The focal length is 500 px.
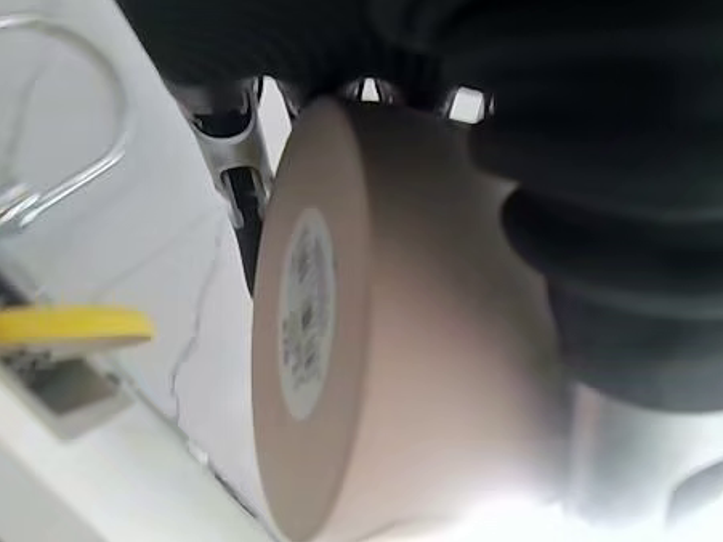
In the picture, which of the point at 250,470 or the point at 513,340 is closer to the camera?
the point at 513,340

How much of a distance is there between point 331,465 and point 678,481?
0.176ft

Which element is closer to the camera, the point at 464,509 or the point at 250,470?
the point at 464,509

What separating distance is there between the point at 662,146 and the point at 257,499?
91.9 centimetres

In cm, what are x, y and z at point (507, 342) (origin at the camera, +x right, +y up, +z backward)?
(2.2, -1.1, -7.4)

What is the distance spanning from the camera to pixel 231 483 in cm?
84.0

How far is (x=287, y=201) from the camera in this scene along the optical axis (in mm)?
109

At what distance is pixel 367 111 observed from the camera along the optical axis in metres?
0.089

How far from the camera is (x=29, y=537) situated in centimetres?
28.4

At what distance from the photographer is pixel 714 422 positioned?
62mm

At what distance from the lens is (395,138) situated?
85mm

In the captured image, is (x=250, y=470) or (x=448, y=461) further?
(x=250, y=470)

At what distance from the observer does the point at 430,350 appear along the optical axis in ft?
0.238

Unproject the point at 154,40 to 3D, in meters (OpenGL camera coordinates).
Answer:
(-0.033, 0.036, -0.090)

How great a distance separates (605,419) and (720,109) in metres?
0.042

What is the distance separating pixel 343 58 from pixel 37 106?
3.088 feet

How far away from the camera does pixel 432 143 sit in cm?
8.6
